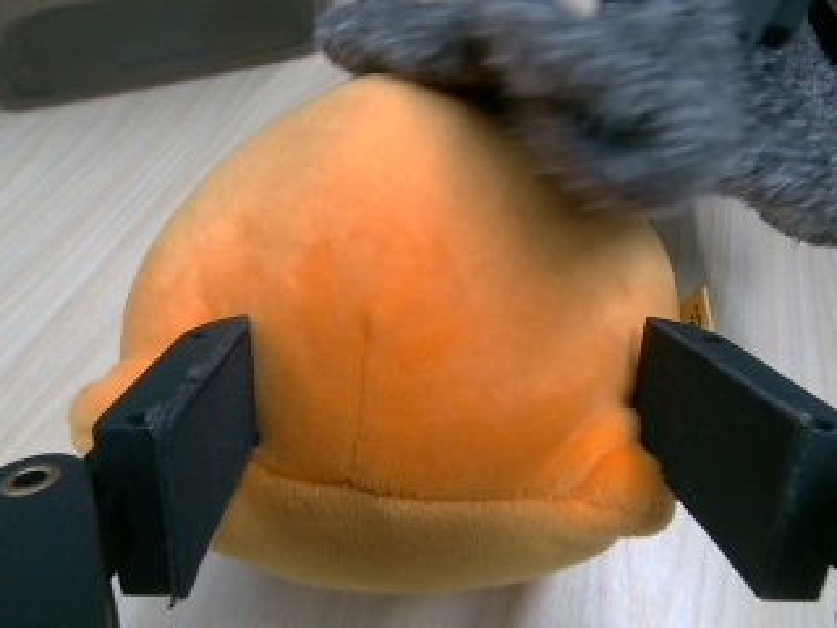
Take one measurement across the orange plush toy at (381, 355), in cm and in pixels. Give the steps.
Actual size ≈ 9.5 cm
Opposite edges: (171, 219), (654, 532)
Size in pixels = √((654 - 171)² + (532 - 219)²) = 576 px
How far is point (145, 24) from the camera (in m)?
0.289
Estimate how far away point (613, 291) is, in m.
0.094
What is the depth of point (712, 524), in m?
0.079
